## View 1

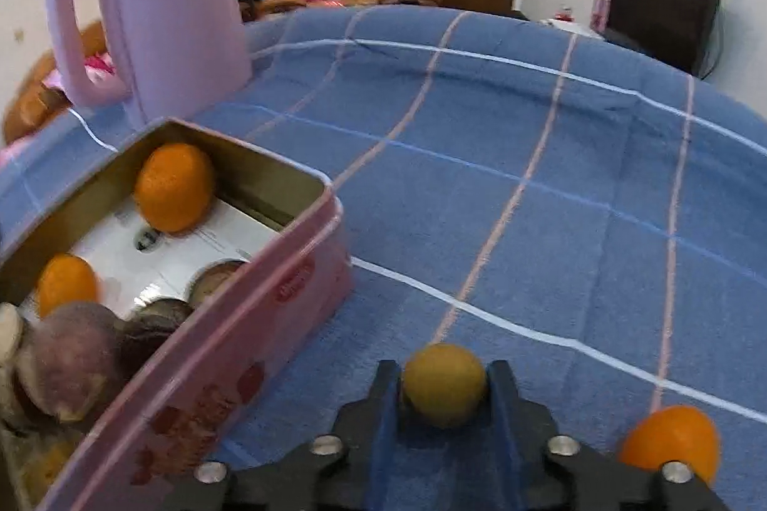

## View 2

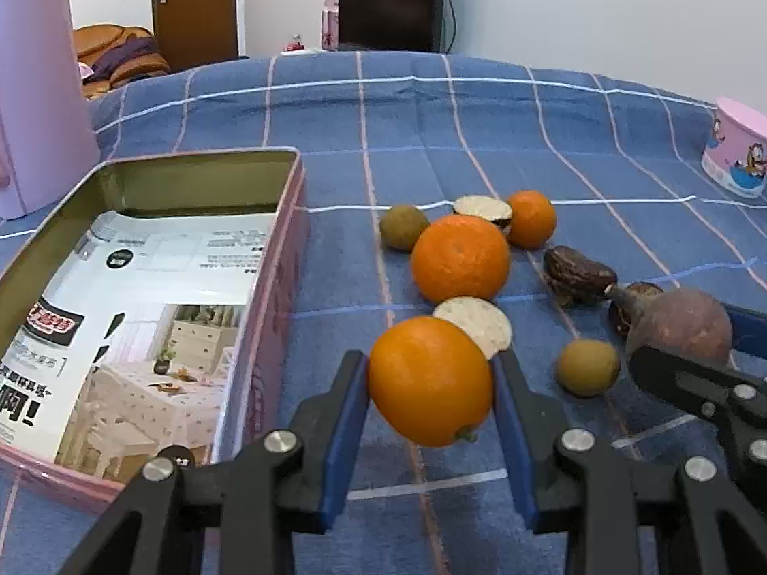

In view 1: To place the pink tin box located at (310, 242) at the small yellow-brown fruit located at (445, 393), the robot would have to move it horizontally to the right in the image.
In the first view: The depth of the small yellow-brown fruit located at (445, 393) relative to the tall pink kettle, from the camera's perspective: closer.
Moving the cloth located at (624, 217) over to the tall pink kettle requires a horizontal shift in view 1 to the left.
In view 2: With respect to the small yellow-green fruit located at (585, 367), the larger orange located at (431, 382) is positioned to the left in the frame.
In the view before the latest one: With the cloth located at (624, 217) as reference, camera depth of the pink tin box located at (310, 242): closer.
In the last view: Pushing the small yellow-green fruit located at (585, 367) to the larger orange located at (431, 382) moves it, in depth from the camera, closer
